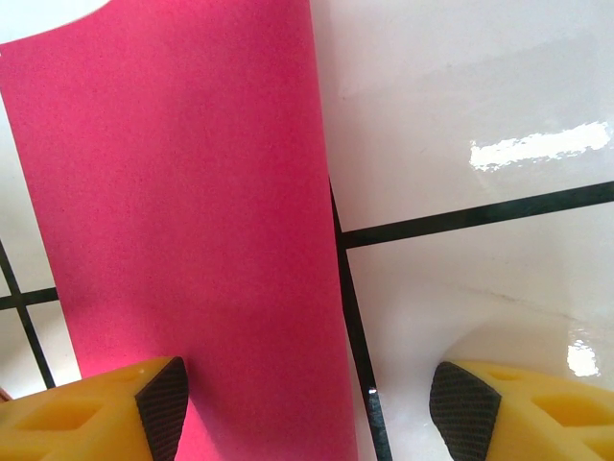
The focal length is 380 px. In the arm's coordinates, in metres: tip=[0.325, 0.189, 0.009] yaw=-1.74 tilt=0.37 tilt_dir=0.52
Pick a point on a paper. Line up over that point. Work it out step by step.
Paper: at (182, 192)
Where the gripper would land: (316, 370)
Offset right in the picture ~ -0.033 m
Offset up in the picture ~ 0.044 m
Picture right, in the arm's axes = (cos(yaw), sin(yaw)) = (cos(-1.74), sin(-1.74)) = (-0.168, -0.986)
Picture up, in the arm's axes = (-sin(yaw), cos(yaw)) = (0.986, -0.168)
Move = offset right * picture right + offset up * picture up = -0.033 * (-0.168, -0.986) + 0.044 * (0.986, -0.168) = (0.049, 0.025) m
New position = tip + move = (0.325, 0.189) + (0.049, 0.025) = (0.374, 0.214) m
Length of the move = sqrt(0.049**2 + 0.025**2) = 0.055 m
Lined up already (within 0.02 m)? 0.055 >= 0.02, so no
